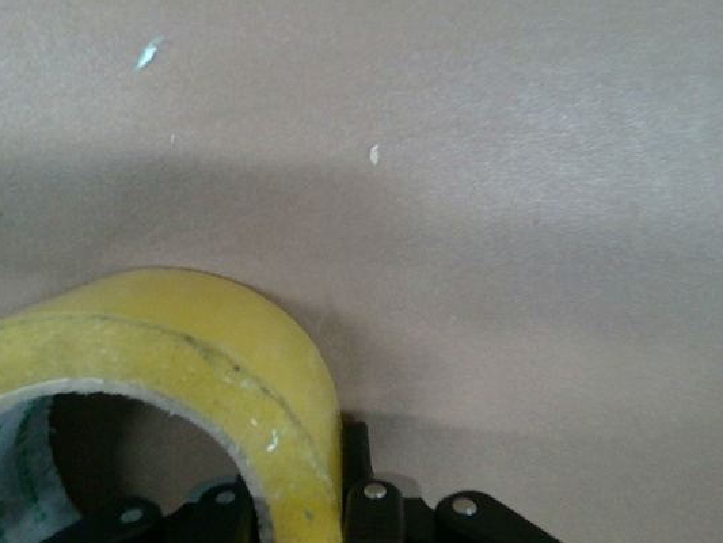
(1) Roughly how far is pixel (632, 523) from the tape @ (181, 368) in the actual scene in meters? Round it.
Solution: 0.14
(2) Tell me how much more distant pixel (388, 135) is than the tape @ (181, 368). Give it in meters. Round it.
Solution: 0.04
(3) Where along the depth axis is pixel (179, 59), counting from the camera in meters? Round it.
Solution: 0.13
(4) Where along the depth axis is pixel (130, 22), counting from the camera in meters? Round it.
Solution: 0.13
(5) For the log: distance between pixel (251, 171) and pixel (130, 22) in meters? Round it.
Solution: 0.05
